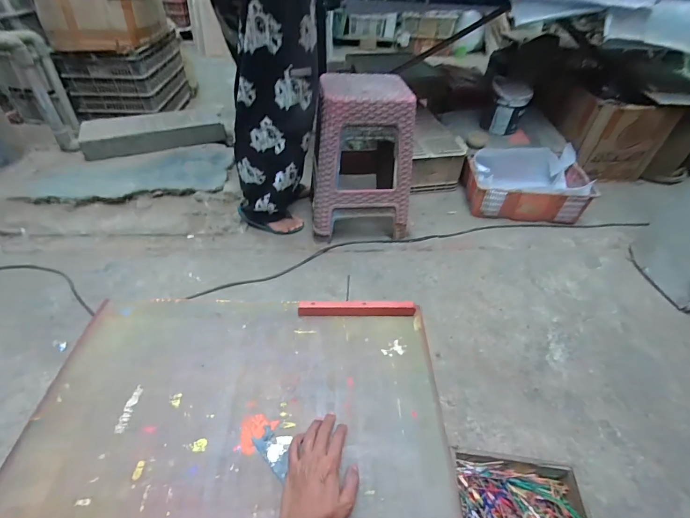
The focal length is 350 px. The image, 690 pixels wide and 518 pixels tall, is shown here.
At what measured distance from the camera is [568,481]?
2.400 ft

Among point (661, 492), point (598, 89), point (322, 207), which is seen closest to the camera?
point (661, 492)

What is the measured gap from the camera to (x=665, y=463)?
0.833 m

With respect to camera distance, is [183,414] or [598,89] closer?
[183,414]

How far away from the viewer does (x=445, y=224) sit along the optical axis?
1431 mm

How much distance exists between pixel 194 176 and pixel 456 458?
1.349 metres

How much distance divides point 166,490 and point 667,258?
154.1 centimetres

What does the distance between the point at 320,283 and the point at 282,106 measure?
53.9cm

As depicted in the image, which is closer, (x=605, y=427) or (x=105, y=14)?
(x=605, y=427)

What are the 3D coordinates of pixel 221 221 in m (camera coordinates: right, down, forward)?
(-0.466, -0.142, 1.332)

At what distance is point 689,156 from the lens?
5.412 ft

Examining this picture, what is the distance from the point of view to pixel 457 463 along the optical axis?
2.499 feet

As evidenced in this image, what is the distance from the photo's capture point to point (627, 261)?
130.4cm

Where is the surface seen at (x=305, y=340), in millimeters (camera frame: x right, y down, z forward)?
(-71, 147, 639)

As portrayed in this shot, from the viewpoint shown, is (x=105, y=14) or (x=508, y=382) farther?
(x=105, y=14)

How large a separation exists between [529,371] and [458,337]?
0.669 feet

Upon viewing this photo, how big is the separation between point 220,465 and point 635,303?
1319mm

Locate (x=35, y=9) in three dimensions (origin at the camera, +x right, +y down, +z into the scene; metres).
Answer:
(-1.382, -1.112, 1.578)

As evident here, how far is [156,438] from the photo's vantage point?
51.3 centimetres

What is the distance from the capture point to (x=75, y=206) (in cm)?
132.6

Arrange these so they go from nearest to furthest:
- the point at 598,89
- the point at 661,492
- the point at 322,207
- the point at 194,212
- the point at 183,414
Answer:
1. the point at 183,414
2. the point at 661,492
3. the point at 322,207
4. the point at 194,212
5. the point at 598,89

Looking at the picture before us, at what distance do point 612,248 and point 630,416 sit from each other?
0.678 metres

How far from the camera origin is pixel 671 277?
1194mm
